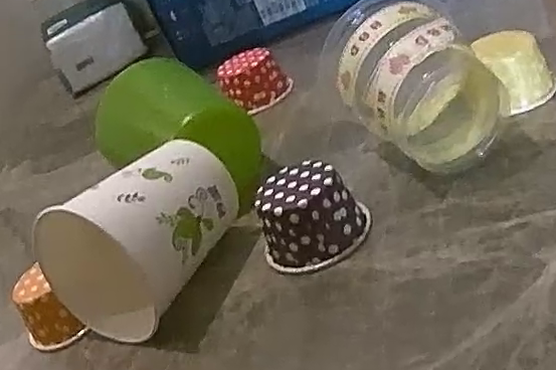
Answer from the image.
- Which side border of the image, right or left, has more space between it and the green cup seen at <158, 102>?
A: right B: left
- A
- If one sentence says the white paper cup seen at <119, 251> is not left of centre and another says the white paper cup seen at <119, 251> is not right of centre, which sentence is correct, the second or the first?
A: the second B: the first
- A
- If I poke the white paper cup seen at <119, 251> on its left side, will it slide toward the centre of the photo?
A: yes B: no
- A
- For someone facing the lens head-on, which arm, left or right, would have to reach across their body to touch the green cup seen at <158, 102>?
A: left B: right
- A
